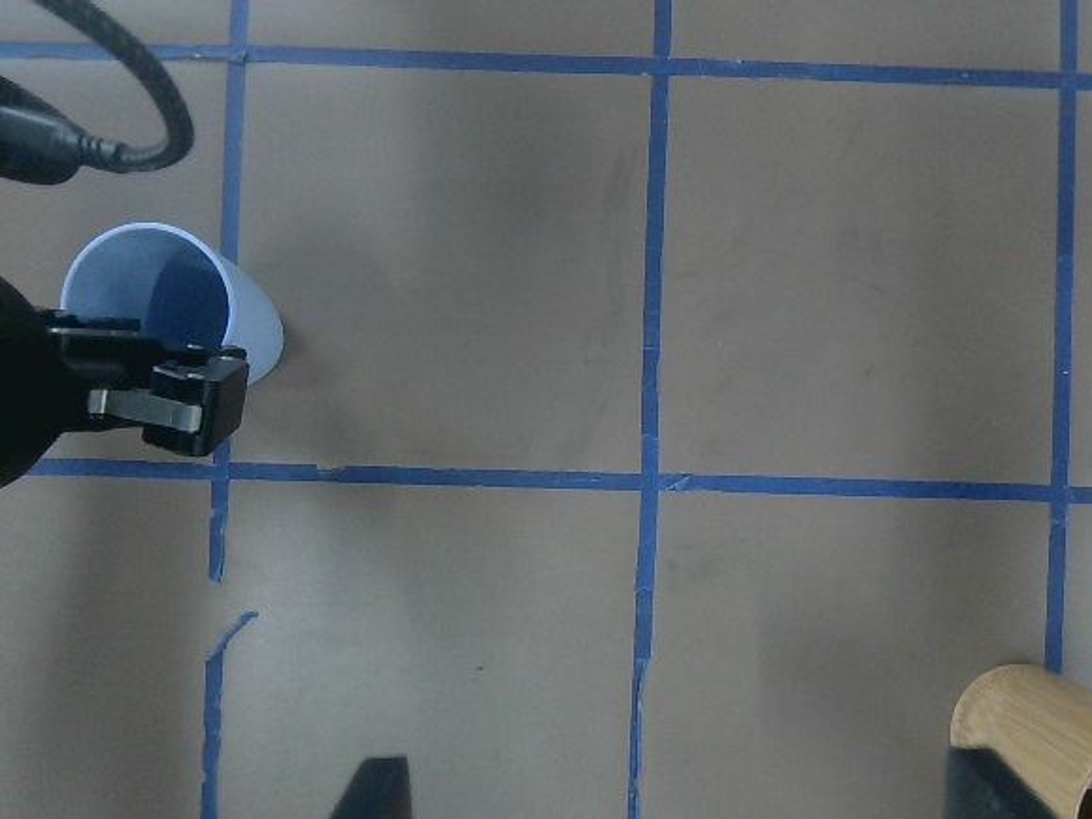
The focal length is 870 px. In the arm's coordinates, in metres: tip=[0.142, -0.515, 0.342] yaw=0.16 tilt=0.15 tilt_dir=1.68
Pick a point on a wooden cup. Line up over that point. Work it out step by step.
Wooden cup: pixel (1053, 727)
Where the gripper would land: (628, 586)
Offset right in the picture ≈ 0.201 m
Offset up in the picture ≈ -0.064 m
Picture right, in the arm's axes = (cos(yaw), sin(yaw)) = (cos(0.16), sin(0.16)) = (0.987, 0.159)
Picture up, in the arm's axes = (-sin(yaw), cos(yaw)) = (-0.159, 0.987)
Move = offset right · picture right + offset up · picture up = 0.201 · (0.987, 0.159) + (-0.064) · (-0.159, 0.987) = (0.209, -0.031) m
Target = tip + move = (0.142, -0.515) + (0.209, -0.031) = (0.351, -0.546) m
Length of the move = √(0.209² + (-0.031)²) = 0.211 m
Lined up already (within 0.02 m)? 0.211 ≥ 0.02, so no
